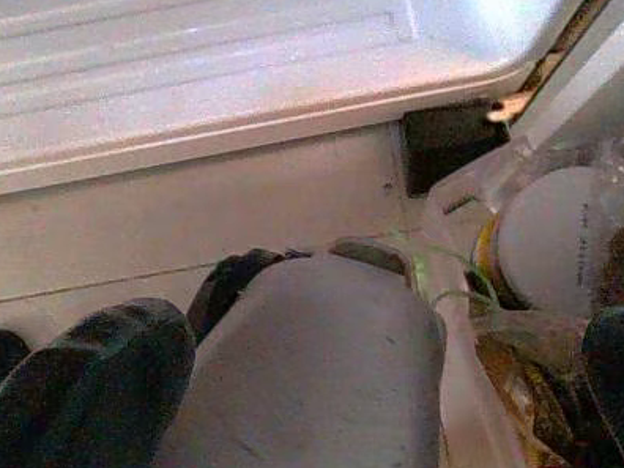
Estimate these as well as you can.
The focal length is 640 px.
> Check: the spot at pixel 341,304 nearer than 30 centimetres to camera?
yep
> How far does the camera sit from the spot at pixel 320,44? In centimetres, please.
~43 centimetres
> At what distance from the camera does the spot at pixel 141,5 appear? In centimetres, please.
~44 centimetres
> Figure out the depth difference between the spot at pixel 386,158 and the closer spot at pixel 555,10
In centimetres, please.
~18 centimetres
> Report the depth value at the spot at pixel 66,199. In centimetres, please.
~54 centimetres
> Along the viewing direction, how far away is the spot at pixel 189,210? In centimetres, please.
~53 centimetres
